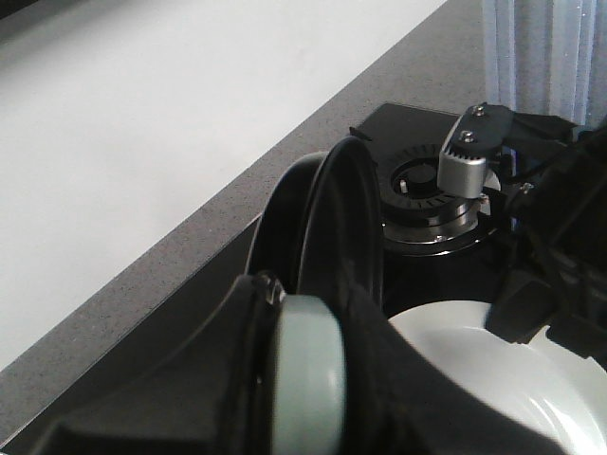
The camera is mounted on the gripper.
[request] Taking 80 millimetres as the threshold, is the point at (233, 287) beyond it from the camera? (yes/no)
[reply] Yes.
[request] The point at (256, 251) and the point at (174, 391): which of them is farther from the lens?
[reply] The point at (256, 251).
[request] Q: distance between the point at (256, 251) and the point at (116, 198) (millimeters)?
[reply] 445 millimetres.
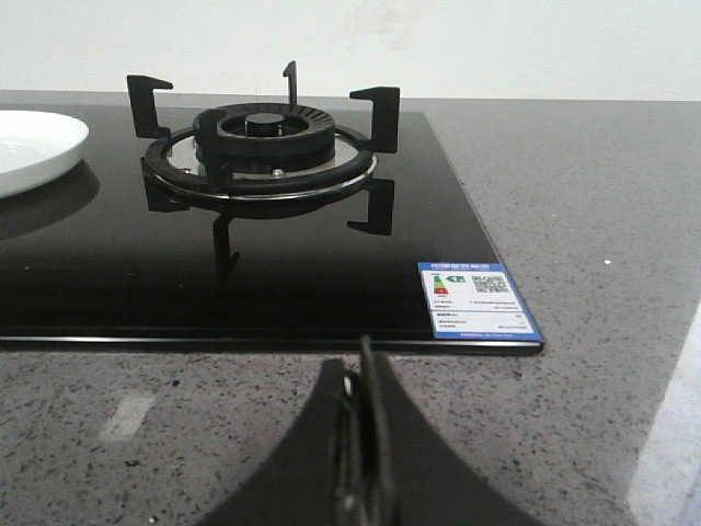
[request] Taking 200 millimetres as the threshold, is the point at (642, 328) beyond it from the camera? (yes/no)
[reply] Yes.
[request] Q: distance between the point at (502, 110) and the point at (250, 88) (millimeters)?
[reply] 309 millimetres.
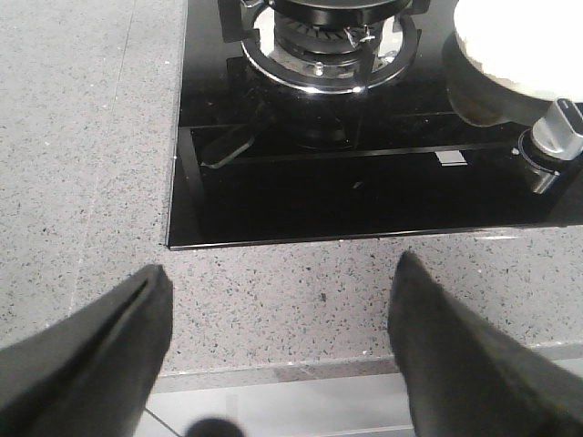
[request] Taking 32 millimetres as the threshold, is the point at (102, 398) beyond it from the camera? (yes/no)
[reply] Yes.
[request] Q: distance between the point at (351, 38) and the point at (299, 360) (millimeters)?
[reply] 266 millimetres.
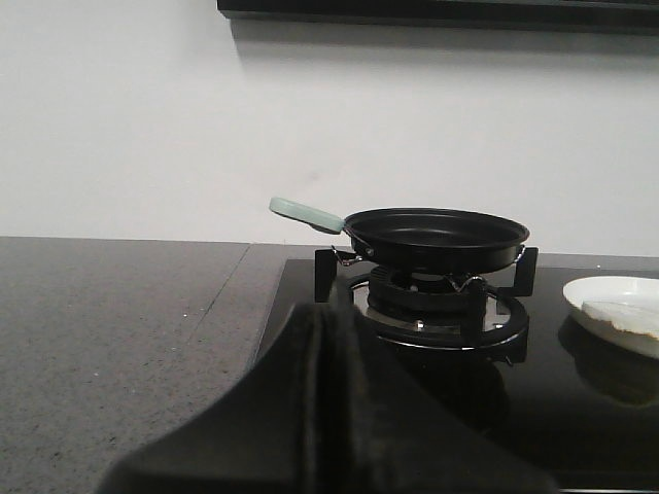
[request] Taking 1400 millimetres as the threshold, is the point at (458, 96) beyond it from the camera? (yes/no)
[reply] No.
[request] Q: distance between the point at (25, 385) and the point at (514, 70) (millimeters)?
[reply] 659 millimetres.
